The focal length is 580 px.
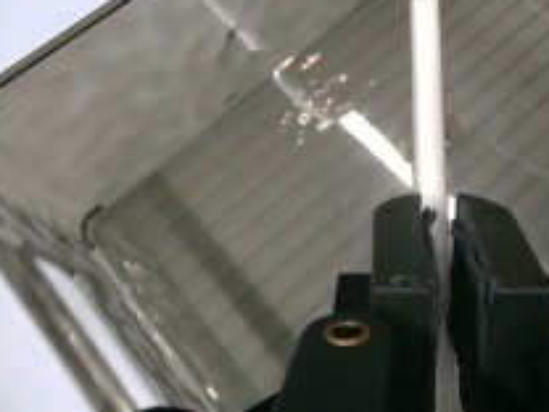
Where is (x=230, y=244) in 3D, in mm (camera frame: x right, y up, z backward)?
(-16, -15, -228)

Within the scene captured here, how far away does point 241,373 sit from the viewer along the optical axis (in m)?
0.21

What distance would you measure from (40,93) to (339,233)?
0.356 ft

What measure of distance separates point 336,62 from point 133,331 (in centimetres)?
13.4

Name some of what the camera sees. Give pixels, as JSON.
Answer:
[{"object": "white chopstick", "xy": [423, 54]}]

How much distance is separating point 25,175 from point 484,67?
0.17 m

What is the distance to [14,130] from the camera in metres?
0.20

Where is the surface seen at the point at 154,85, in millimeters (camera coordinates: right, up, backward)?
(-42, 43, -217)

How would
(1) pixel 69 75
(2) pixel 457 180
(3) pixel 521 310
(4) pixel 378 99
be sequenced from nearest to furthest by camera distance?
(3) pixel 521 310 < (1) pixel 69 75 < (2) pixel 457 180 < (4) pixel 378 99

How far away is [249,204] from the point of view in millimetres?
232

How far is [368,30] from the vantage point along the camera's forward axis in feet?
0.80

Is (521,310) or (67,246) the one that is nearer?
(521,310)

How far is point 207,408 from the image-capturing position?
208 mm

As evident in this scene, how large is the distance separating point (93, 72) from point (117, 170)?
5.1 cm

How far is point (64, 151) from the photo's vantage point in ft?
0.70

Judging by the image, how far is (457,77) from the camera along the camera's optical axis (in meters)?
0.23

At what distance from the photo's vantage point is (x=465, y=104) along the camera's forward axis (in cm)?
22.2

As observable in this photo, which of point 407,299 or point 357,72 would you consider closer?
point 407,299
